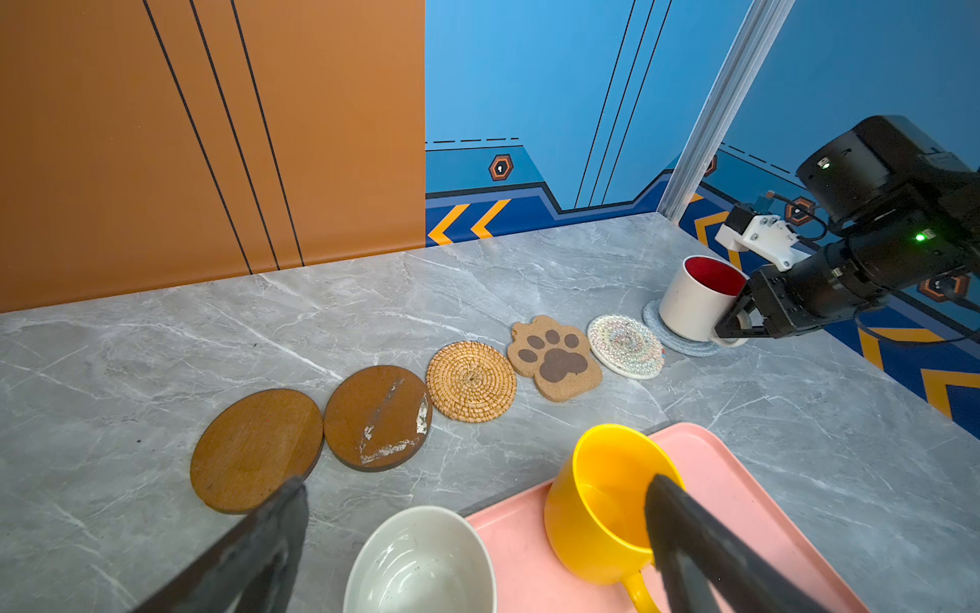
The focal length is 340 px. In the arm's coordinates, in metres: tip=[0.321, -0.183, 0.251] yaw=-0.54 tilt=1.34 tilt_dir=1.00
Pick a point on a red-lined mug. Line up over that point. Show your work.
Red-lined mug: pixel (694, 300)
Spot straight below the gripper: below the image
Gap right in the image ≈ 0.302 m
Gap up in the image ≈ 0.293 m
Image right, in the arm's axes = (cos(yaw), sin(yaw)) = (cos(-0.54), sin(-0.54)) = (0.858, -0.514)
Image up, in the arm's axes = (-sin(yaw), cos(yaw)) = (0.514, 0.858)
Move = gap right × image right + gap up × image up = 0.302 × (0.858, -0.514) + 0.293 × (0.514, 0.858) = (0.410, 0.096) m
Target = tip + move = (0.321, -0.183) + (0.410, 0.096) = (0.731, -0.087) m
Distance to move = √(0.410² + 0.096²) = 0.421 m
Lined up to begin with (within 0.02 m)? 0.421 ≥ 0.02, so no
